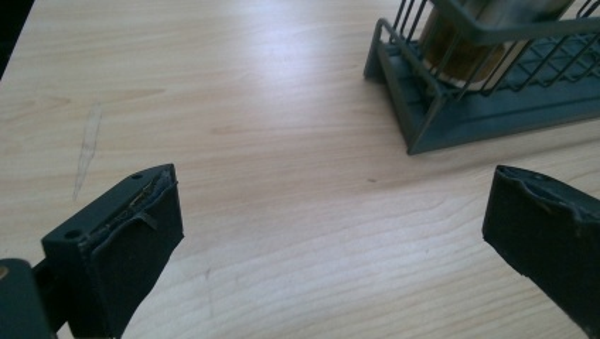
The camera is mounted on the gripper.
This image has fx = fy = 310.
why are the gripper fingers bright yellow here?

They aren't yellow, the fingers are dark, close to black.

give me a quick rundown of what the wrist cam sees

The camera looks down at a light wood-grain surface with two dark gripper fingers coming in from the lower left and right. A dark rack with wire mesh sides sits at the upper right, holding something brownish. The surface between the fingers is clear apart from some marks and glare.

What is the distance between the camera and the point at column 460, row 48?

19.6 cm

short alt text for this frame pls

Gripper over wooden table near wire rack

